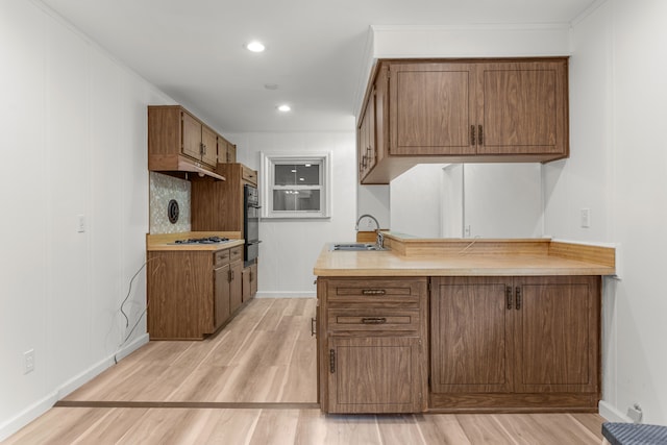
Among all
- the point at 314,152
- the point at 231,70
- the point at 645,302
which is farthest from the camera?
the point at 314,152

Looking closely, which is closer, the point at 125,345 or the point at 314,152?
the point at 125,345

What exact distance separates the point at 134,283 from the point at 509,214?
3.18 m

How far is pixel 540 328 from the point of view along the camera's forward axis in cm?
221

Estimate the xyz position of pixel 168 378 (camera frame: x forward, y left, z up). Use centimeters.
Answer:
(282, 120, -113)

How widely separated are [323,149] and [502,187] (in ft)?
10.7

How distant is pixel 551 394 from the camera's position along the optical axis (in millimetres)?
2229

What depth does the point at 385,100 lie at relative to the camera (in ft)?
8.61

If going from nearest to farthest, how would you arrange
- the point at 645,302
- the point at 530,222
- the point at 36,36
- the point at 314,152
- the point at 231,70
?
the point at 645,302
the point at 36,36
the point at 530,222
the point at 231,70
the point at 314,152

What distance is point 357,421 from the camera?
2180mm

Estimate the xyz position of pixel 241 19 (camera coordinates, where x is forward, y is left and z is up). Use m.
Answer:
(2.57, 0.61, 1.34)

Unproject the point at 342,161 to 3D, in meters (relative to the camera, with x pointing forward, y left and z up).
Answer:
(5.74, -0.13, 0.91)

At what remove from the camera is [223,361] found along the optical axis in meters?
3.18

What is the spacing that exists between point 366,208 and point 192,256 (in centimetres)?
198

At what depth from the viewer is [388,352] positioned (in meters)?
2.13

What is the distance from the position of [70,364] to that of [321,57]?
289cm

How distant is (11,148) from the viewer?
6.98ft

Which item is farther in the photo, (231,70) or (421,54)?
(231,70)

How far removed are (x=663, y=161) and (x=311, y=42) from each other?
7.49 feet

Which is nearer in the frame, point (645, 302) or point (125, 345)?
point (645, 302)

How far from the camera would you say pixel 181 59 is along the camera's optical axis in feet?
10.5

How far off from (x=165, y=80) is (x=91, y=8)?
123 cm

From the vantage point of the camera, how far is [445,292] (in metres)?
2.20
